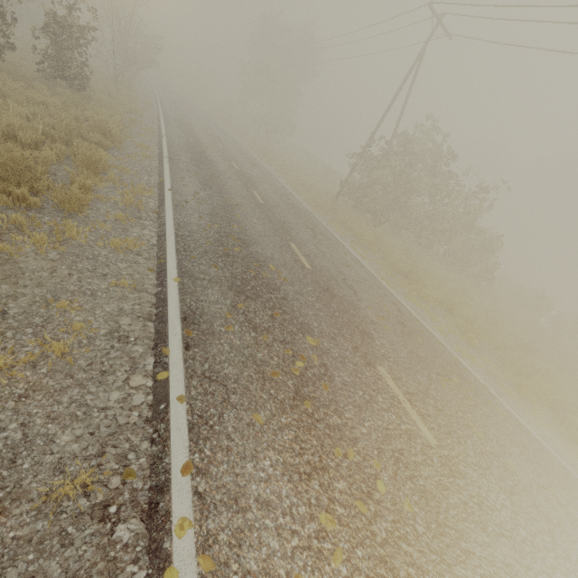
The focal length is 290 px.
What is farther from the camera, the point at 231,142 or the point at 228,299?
the point at 231,142

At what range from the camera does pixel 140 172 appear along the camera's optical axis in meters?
9.41

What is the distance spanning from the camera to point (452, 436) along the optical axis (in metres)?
4.67

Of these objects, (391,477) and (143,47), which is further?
(143,47)

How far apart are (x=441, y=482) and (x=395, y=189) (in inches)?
733

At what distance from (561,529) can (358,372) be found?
3379 mm

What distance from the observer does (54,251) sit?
465 cm

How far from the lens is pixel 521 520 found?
385cm

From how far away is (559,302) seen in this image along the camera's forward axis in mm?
31281

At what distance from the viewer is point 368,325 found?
6.70 meters

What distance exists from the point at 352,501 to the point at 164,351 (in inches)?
111

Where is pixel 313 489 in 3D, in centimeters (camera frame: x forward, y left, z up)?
(304, -26, -211)

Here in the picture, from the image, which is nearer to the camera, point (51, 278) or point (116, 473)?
point (116, 473)

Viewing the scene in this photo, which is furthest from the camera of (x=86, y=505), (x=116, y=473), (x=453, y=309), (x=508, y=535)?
(x=453, y=309)

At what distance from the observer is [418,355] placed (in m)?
6.59

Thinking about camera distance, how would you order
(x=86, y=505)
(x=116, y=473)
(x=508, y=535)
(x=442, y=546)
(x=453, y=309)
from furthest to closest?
(x=453, y=309) → (x=508, y=535) → (x=442, y=546) → (x=116, y=473) → (x=86, y=505)

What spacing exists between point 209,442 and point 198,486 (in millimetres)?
417

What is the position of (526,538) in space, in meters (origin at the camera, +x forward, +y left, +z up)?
(3.64, -3.00, -3.15)

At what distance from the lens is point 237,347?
4.33 m

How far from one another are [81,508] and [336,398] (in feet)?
10.0

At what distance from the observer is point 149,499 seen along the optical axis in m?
2.53
